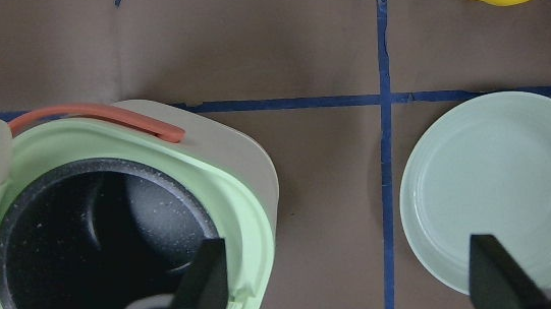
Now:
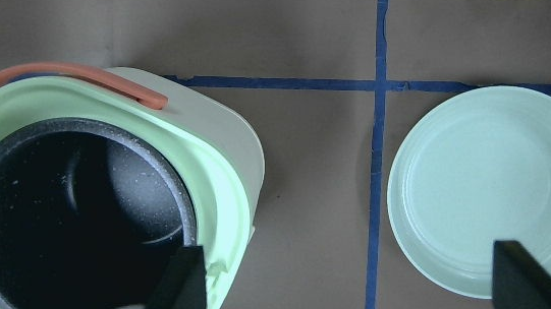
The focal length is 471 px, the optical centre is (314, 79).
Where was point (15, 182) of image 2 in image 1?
[39, 225]
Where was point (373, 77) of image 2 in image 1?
[377, 91]
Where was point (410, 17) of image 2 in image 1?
[410, 31]
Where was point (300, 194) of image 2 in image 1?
[314, 211]
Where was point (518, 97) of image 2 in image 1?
[520, 101]
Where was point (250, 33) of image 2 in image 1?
[254, 56]
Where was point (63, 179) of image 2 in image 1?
[82, 216]
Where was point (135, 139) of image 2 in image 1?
[158, 173]
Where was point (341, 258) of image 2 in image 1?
[358, 271]
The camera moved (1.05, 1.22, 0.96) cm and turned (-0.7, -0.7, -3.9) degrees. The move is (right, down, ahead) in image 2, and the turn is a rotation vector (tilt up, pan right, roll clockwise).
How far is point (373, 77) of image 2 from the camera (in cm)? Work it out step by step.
In image 1: (377, 91)
Lens distortion: small
Corrected for the turn = (377, 91) rotated by (0.7, 0.7, 3.9) degrees = (382, 90)
Parallax in y = 90 − 77 = 13 px
Pixels from centre = 90 − 79 = 11 px
Depth = (focal length × move down − pixels from centre × move ahead) ÷ parallax = (471 × 1.22 − 11 × 0.96) ÷ 13 = (574.62 − 10.56) ÷ 13 = 564.06 ÷ 13 = 43.4 cm
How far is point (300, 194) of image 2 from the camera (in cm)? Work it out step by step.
In image 1: (314, 211)
Lens distortion: small
Corrected for the turn = (314, 211) rotated by (0.7, 0.7, 3.9) degrees = (311, 205)
Parallax in x = 311 − 300 = 11 px
Pixels from centre = 311 − 314 = -3 px
Depth = (focal length × move right − pixels from centre × move ahead) ÷ parallax = (471 × 1.05 − (-3) × 0.96) ÷ 11 = (494.55 − (-2.88)) ÷ 11 = 497.43 ÷ 11 = 45.2 cm
